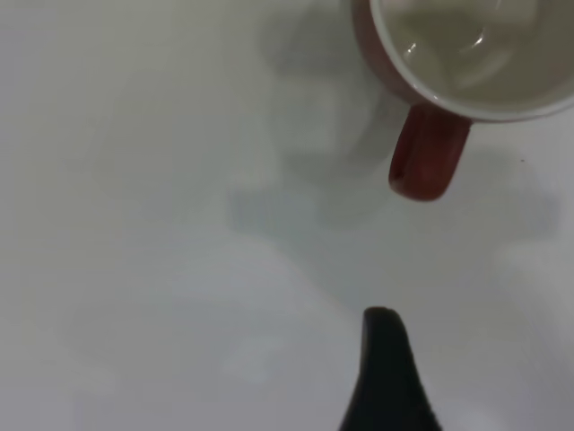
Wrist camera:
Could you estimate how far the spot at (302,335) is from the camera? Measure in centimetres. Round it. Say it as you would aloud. Thirty centimetres.
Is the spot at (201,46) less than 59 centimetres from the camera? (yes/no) Yes.
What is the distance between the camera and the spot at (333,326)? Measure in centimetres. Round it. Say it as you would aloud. Thirty centimetres.
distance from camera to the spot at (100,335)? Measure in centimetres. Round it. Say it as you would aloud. Thirty-two centimetres.
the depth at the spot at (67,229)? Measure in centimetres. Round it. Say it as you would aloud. Thirty centimetres.
